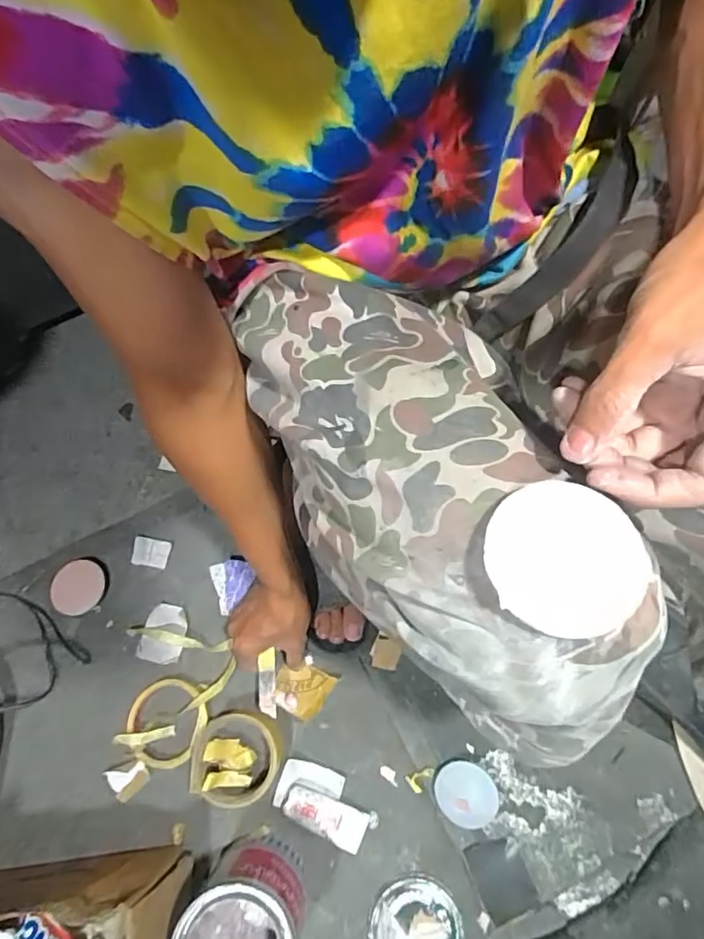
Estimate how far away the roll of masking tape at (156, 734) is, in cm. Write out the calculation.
Edge pixels: (192, 682), (147, 767)
Actual span ≈ 10.9 cm
Apparent span = √((192 - 147)² + (767 - 682)²) = 96 px
Focal length ≈ 530 px
Distance from the camera = focal length · actual span / apparent span = 530 · 10.9 / 96 = 60.2 cm
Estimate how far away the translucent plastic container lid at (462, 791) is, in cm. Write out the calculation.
Edge pixels: (466, 760), (466, 830)
Actual span ≈ 7.4 cm
Apparent span = 830 - 760 = 70 px
Distance from the camera = focal length · actual span / apparent span = 530 · 7.4 / 70 = 56.0 cm
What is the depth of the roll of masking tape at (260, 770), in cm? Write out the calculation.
Edge pixels: (233, 710), (233, 809)
Actual span ≈ 10.8 cm
Apparent span = 809 - 710 = 99 px
Distance from the camera = focal length · actual span / apparent span = 530 · 10.8 / 99 = 57.8 cm
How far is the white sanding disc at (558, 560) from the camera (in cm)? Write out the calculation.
Edge pixels: (483, 560), (652, 561)
Actual span ≈ 7.2 cm
Apparent span = √((652 - 483)² + (561 - 560)²) = 169 px
Distance from the camera = focal length · actual span / apparent span = 530 · 7.2 / 169 = 22.6 cm
